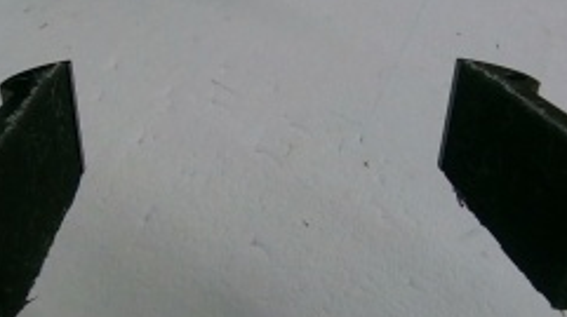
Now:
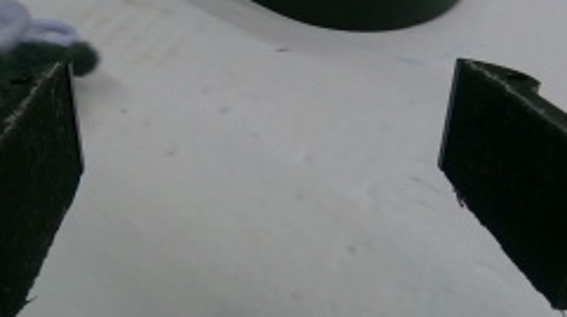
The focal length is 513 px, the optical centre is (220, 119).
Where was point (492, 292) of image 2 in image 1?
[264, 173]
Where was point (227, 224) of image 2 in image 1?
hidden
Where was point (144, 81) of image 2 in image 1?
out of view
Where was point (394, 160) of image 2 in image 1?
[198, 67]
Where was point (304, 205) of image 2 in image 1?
[104, 106]
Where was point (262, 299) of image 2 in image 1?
hidden
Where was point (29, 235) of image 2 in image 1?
on the gripper
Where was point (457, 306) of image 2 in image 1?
[229, 185]
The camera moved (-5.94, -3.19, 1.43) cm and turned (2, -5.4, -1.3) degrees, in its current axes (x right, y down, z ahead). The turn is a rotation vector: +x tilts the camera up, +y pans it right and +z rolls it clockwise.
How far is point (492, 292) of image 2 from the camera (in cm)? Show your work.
Same point in image 1: (264, 173)
Lens distortion: small
Corrected for the turn = (264, 173) rotated by (-2, 5.4, 1.3) degrees = (312, 194)
Disparity in x = 312 - 492 = -180 px
Pixels from centre = 312 - 220 = 92 px
Depth = (focal length * move right - pixels from centre * move ahead) / disparity = (513 * (-5.94) - 92 * 1.43) / (-180) = (-3047.22 - 131.56) / (-180) = -3178.78 / (-180) = 17.7 cm
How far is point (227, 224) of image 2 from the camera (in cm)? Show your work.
Same point in image 1: hidden, so can't triangulate
Estimated depth ~ 19.1 cm
